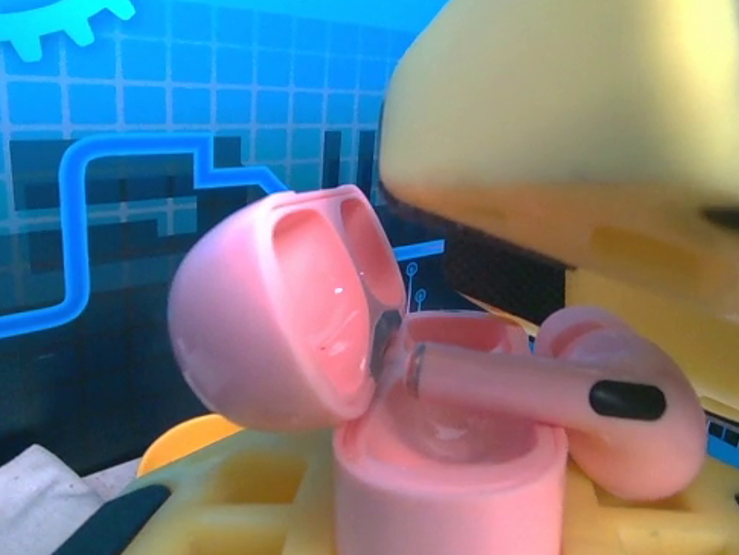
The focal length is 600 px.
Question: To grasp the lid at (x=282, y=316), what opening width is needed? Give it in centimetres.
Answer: around 2.3 centimetres

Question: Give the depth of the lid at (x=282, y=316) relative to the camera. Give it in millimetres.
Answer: around 54 millimetres

